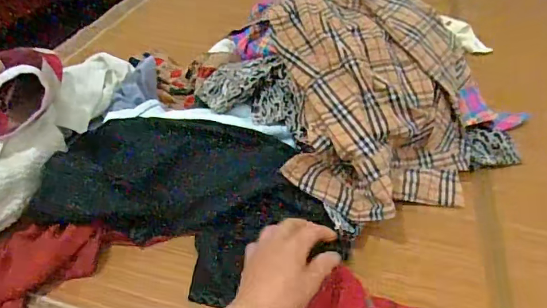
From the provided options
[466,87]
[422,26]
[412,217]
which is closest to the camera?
[412,217]

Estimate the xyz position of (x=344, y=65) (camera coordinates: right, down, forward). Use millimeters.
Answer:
(100, -124, 647)

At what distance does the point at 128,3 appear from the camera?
1.257 meters

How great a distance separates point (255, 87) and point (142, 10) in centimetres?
68.6

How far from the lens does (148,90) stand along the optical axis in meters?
0.801

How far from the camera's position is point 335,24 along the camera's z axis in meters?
0.689

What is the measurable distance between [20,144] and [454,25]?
1.017 meters

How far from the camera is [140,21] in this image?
1197 mm

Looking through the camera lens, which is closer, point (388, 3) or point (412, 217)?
point (412, 217)

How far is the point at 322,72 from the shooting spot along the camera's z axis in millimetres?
658

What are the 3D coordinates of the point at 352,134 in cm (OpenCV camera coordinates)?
(10.3, -2.5, 60.3)

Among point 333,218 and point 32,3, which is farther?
point 32,3

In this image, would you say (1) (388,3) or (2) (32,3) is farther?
(2) (32,3)

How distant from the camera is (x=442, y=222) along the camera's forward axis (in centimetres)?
65.9

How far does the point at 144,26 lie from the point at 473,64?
3.338 ft

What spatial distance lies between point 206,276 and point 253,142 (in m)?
0.204

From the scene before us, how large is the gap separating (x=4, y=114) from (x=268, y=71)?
0.382 metres

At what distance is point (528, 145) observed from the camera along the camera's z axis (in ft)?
2.709

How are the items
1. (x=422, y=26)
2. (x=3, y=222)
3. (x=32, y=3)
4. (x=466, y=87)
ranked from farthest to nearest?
(x=32, y=3), (x=466, y=87), (x=422, y=26), (x=3, y=222)

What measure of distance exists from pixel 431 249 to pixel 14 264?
1.733ft

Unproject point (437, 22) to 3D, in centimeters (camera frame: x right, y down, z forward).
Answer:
(26.7, -21.4, 76.0)

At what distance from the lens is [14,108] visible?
591mm

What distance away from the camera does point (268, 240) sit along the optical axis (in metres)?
0.492
